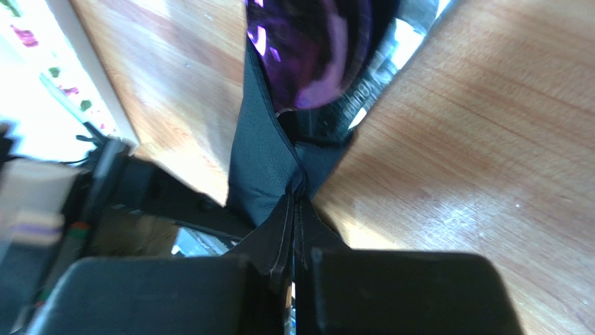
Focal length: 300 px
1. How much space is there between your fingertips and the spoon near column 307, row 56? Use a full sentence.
From the end effector fingertips to the spoon near column 307, row 56 it is 0.076 meters.
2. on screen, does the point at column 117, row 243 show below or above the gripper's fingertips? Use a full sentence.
The point at column 117, row 243 appears below the gripper's fingertips in the photo.
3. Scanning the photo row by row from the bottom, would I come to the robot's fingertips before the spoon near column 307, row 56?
Yes.
